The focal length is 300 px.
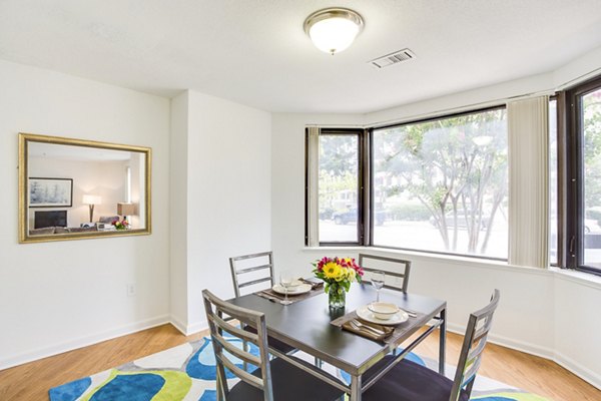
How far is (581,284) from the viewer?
2.35 meters

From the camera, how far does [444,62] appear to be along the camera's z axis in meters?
2.44

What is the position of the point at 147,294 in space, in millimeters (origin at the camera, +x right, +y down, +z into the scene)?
(-1613, 989, 3178)

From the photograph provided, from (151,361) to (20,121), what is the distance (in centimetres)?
224

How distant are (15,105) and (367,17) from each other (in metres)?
2.80

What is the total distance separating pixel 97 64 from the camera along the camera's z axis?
8.13ft

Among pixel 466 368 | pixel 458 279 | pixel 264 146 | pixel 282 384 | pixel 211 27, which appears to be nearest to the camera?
pixel 466 368

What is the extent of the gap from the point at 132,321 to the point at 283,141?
260cm

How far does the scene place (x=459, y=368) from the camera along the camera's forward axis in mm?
1203

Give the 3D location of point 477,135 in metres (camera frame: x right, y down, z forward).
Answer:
(1.84, -0.67, 3.14)

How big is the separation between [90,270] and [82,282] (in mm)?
118

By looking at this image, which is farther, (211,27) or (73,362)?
(73,362)

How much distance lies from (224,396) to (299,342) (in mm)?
430

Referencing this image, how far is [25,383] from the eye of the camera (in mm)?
2201

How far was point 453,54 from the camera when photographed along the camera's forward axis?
2.30 meters

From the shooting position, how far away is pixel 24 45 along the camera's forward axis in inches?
85.4

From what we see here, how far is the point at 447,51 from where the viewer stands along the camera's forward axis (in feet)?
7.39

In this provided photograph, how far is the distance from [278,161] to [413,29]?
2.23 meters

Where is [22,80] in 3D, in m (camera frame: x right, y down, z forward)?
(-2.27, -0.98, 2.46)

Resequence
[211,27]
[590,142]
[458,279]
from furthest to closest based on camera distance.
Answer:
1. [458,279]
2. [590,142]
3. [211,27]

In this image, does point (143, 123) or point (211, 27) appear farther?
point (143, 123)

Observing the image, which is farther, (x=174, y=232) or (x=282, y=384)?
(x=174, y=232)

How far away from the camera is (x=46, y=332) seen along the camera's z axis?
101 inches
